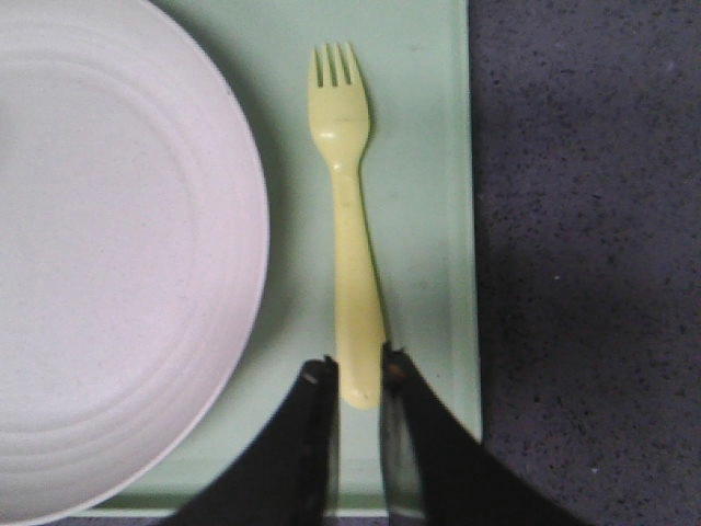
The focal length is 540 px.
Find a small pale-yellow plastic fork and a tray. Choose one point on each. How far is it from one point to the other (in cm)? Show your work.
Small pale-yellow plastic fork: pixel (340, 117), depth ≈ 23.5 cm
Tray: pixel (410, 43), depth ≈ 24.1 cm
Offset in the image plane ≈ 4.6 cm
Depth offset = 24.1 - 23.5 = 0.6 cm
Total distance = √(offset in the image plane² + depth offset²) = √(4.6² + 0.6²) = 4.6 cm
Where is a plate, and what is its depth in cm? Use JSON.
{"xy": [135, 202], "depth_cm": 24.0}
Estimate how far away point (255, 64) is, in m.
0.244
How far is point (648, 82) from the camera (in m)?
0.237
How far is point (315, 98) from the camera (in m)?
0.238
